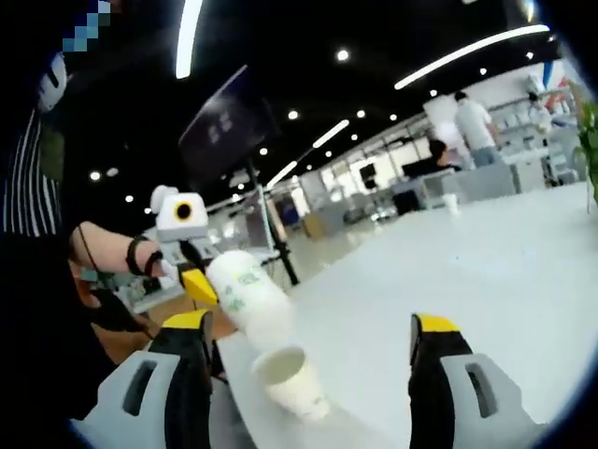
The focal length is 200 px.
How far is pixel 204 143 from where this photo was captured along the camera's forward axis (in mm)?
740

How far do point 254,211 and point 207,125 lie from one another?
1.449 feet

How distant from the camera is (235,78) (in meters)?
0.55

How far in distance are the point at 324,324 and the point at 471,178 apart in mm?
1019

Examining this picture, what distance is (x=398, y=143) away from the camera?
16.773ft

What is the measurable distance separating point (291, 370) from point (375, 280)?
40.1 cm

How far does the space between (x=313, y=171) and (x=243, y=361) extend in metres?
5.57

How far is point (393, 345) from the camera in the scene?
26.9 cm

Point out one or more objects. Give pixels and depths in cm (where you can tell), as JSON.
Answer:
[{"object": "white table", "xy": [486, 270]}, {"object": "stand", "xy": [289, 266], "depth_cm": 87.3}]

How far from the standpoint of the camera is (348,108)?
3690mm

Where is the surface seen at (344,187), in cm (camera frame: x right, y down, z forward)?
(99.1, -114.1, 550.8)

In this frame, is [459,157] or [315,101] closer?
[459,157]

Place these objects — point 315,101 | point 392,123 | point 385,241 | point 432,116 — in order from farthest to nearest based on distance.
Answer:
point 392,123 → point 432,116 → point 315,101 → point 385,241

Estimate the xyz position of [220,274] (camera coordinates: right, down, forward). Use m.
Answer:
(-0.086, 0.045, 0.174)

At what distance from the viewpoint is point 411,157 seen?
500.4 cm

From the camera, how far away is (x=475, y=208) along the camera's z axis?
2.274ft

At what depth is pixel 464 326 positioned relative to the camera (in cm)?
21.6

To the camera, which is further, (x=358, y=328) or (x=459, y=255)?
(x=459, y=255)
